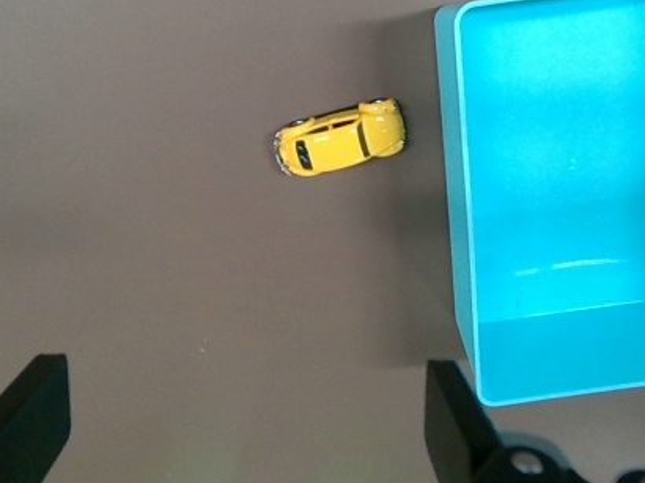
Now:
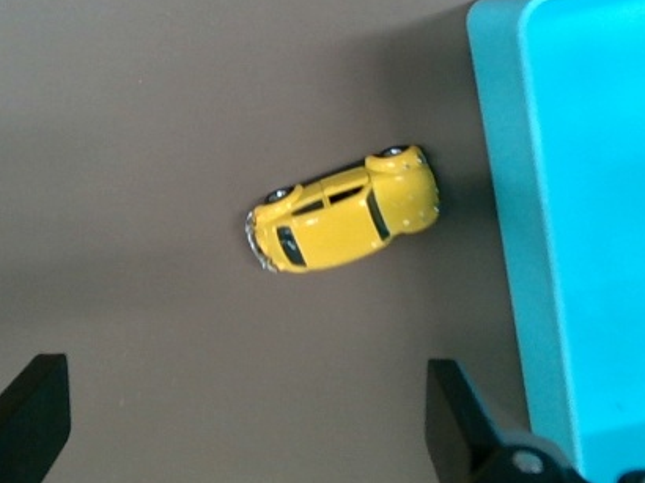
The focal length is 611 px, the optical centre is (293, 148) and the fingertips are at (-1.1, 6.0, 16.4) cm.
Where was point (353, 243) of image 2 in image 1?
[345, 158]
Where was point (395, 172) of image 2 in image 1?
[377, 113]
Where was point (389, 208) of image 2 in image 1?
[371, 137]
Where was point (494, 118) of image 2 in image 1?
[444, 87]
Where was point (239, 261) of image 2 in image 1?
[265, 166]
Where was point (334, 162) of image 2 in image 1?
[337, 104]
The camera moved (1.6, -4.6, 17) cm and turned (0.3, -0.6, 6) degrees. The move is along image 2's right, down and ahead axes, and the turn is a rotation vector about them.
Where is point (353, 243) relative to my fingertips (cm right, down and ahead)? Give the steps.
Match in image 1: (345, 158)
Lens distortion: small
Corrected for the turn = (345, 158) rotated by (-0.3, 0.6, -6) degrees = (352, 155)
Disparity in y = 155 - 243 = -88 px
Pixels from centre = 155 - 148 = 7 px
Depth = (focal length * move down - pixels from centre * move ahead) / disparity = (611 * (-4.6) - 7 * 17) / (-88) = (-2810.6 - 119) / (-88) = -2929.6 / (-88) = 33.3 cm
Right of the camera = (x - centre x) * depth / focal length = (353 - 293) * 33.3 / 611 = 3.3 cm
Down from the camera = (y - centre y) * depth / focal length = (243 - 148) * 33.3 / 611 = 5.2 cm
From the fingertips = (right, down, depth) - fingertips = (3.3, 5.2, 33.3) - (-1.1, 6.0, 16.4) = (4.4, -0.8, 16.9) cm
Would the fingertips close on that exact spot? no
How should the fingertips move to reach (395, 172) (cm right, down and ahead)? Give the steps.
Match in image 1: (377, 113)
Lens distortion: small
Corrected for the turn = (377, 113) rotated by (-0.3, 0.6, -6) degrees = (380, 107)
Disparity in y = 107 - 172 = -65 px
Pixels from centre = 107 - 148 = -41 px
Depth = (focal length * move down - pixels from centre * move ahead) / disparity = (611 * (-4.6) - (-41) * 17) / (-65) = (-2810.6 - (-697)) / (-65) = -2113.6 / (-65) = 32.5 cm
Right of the camera = (x - centre x) * depth / focal length = (395 - 293) * 32.5 / 611 = 5.4 cm
Down from the camera = (y - centre y) * depth / focal length = (172 - 148) * 32.5 / 611 = 1.3 cm
From the fingertips = (right, down, depth) - fingertips = (5.4, 1.3, 32.5) - (-1.1, 6.0, 16.4) = (6.5, -4.7, 16.1) cm
Would the fingertips close on that exact spot? no
